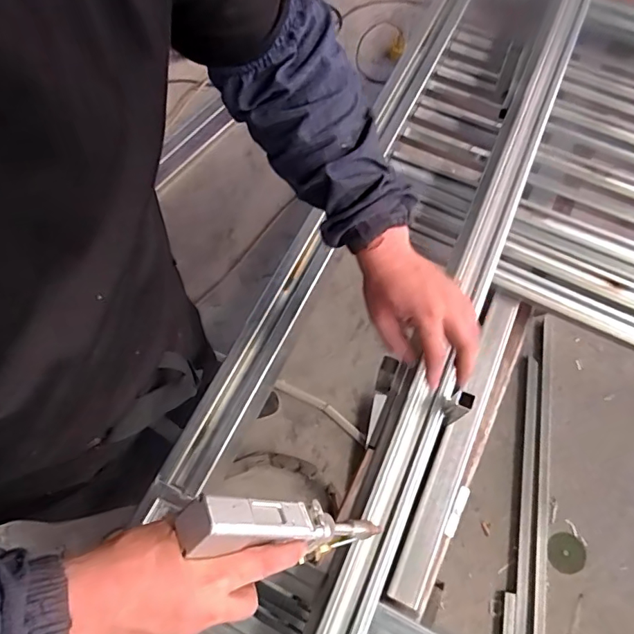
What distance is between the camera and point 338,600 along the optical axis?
0.519 meters

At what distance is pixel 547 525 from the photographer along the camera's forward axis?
1.262m

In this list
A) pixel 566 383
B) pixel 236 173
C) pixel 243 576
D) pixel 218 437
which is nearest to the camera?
pixel 243 576

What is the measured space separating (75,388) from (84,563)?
123mm

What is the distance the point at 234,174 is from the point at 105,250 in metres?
1.345

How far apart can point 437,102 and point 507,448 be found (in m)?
0.905

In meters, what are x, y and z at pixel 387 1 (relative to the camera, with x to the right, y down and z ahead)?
(0.274, -1.216, 1.944)

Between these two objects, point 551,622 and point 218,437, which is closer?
point 218,437

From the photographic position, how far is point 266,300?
69.8 cm

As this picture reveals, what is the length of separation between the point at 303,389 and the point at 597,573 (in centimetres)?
87.1

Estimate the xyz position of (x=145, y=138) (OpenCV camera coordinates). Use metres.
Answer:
(-0.103, -0.107, 0.301)

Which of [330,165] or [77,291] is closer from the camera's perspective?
[77,291]

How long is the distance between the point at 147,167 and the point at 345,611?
1.523ft

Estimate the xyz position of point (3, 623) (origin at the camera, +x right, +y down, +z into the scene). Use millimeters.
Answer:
(-182, 178, 292)

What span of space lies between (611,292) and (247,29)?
0.618m

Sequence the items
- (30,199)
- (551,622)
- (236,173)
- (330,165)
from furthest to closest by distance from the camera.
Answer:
1. (236,173)
2. (551,622)
3. (330,165)
4. (30,199)

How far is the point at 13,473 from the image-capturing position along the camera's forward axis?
1.119ft

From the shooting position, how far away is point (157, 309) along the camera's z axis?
406 millimetres

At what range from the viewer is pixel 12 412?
0.980 feet

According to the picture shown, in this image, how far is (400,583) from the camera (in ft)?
2.012

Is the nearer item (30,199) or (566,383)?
(30,199)

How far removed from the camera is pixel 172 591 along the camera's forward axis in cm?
35.4

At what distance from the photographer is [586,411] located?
1374mm
